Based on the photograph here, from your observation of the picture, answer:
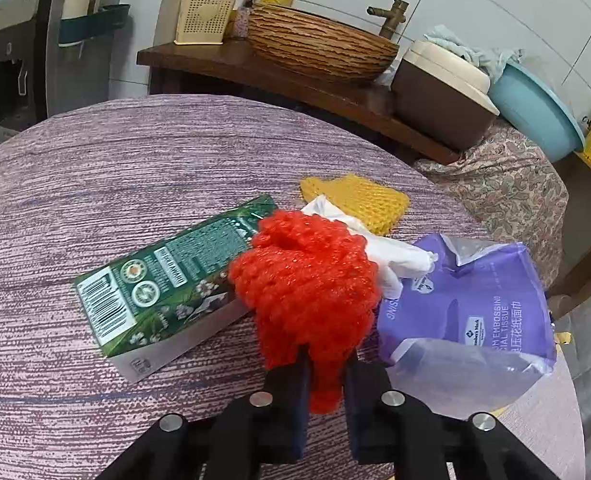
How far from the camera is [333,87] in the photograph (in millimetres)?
578

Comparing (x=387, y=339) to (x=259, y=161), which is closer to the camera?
(x=387, y=339)

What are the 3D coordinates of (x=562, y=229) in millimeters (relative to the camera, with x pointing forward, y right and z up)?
(795, 1032, 73)

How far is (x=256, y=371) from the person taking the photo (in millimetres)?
152

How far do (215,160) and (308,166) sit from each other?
0.318 feet

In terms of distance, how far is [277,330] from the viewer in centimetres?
9.8

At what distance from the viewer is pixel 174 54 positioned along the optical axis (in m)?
0.560

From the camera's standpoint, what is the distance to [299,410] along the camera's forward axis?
0.067 meters

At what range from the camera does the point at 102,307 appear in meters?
0.102

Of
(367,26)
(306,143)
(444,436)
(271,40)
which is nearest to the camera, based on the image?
(444,436)

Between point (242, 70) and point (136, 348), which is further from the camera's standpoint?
point (242, 70)

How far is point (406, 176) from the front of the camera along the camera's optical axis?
359 mm

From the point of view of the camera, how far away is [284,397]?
7.1 centimetres

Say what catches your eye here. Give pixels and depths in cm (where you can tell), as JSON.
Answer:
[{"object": "purple tissue pack", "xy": [465, 315], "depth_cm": 13.8}, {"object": "yellow foam net", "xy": [355, 198]}, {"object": "table", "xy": [39, 214]}, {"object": "green carton", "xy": [167, 286], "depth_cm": 11.7}, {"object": "white crumpled tissue", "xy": [388, 245], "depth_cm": 14.1}, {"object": "red foam net", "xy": [307, 295]}]

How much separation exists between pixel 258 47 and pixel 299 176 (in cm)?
50.0

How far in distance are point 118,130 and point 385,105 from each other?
1.773 ft

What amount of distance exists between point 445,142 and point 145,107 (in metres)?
0.558

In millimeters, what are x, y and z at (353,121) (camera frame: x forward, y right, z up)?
(566, 113, 248)
